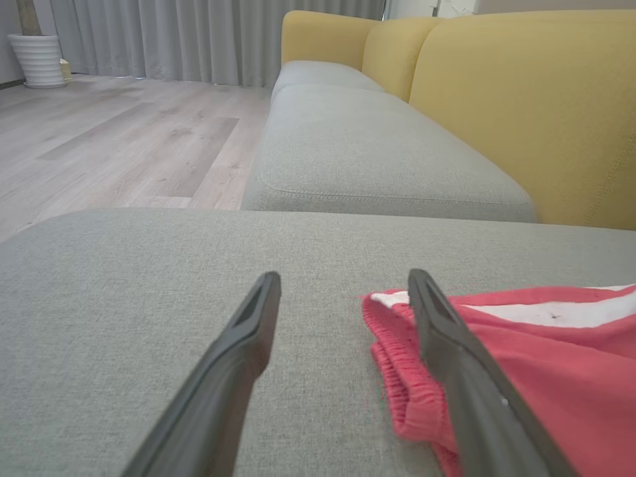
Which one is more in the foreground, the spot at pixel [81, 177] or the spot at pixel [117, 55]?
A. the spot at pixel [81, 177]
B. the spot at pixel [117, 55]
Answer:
A
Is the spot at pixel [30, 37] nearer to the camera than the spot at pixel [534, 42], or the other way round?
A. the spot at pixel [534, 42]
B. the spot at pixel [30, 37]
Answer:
A
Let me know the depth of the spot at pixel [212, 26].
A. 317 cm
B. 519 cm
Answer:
A
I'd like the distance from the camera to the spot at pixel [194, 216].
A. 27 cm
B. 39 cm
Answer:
B
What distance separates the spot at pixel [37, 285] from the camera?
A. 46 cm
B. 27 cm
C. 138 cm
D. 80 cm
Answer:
B
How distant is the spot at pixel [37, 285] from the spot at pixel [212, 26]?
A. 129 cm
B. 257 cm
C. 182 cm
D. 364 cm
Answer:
D
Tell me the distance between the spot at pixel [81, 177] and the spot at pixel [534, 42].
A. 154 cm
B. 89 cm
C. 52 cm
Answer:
A
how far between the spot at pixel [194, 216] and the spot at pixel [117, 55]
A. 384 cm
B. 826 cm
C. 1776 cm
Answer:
A
